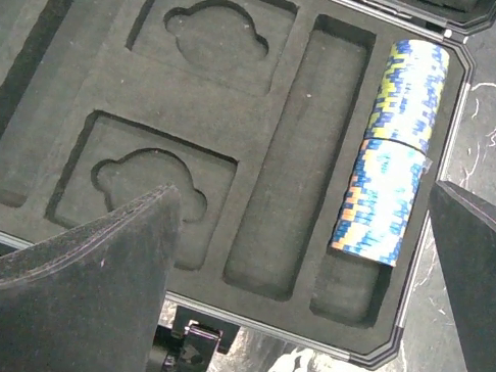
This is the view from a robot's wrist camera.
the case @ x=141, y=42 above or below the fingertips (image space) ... Above
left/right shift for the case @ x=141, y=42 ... Left by 10.3 cm
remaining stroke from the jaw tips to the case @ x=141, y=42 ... 14.2 cm
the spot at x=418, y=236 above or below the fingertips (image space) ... Below
